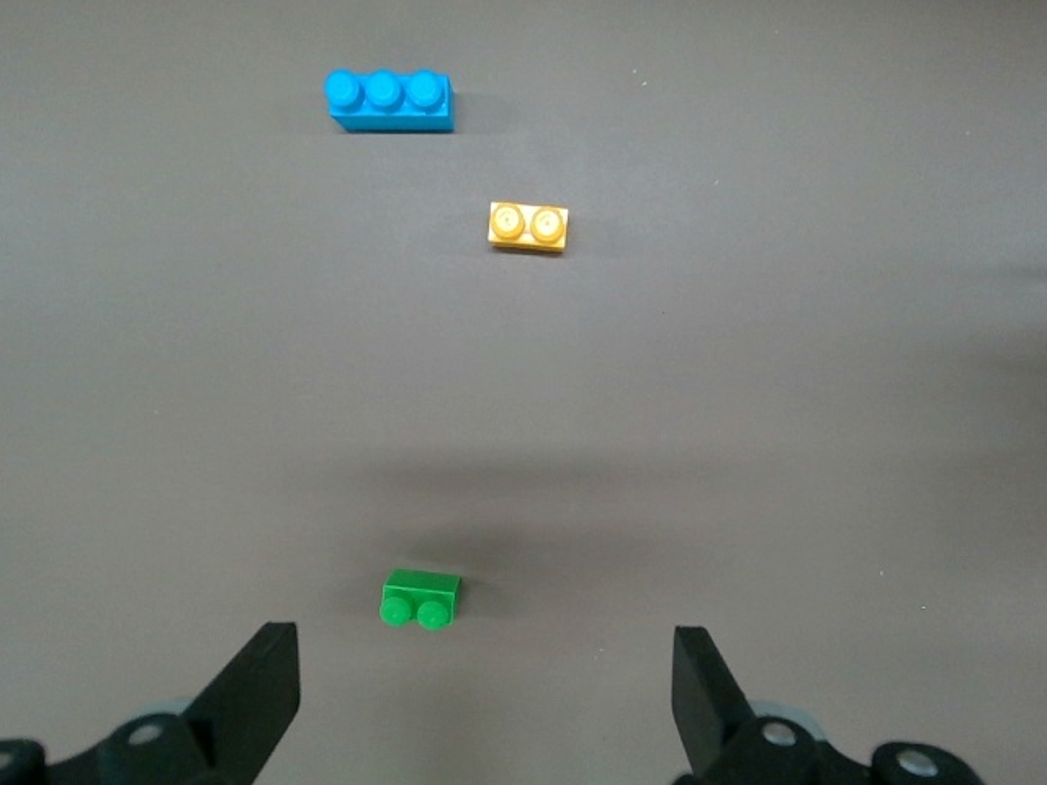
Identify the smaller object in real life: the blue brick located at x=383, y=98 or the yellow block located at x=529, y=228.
The yellow block

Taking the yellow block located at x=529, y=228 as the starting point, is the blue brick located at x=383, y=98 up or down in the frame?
Up

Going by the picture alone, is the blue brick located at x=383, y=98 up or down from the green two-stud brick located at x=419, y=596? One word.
Up

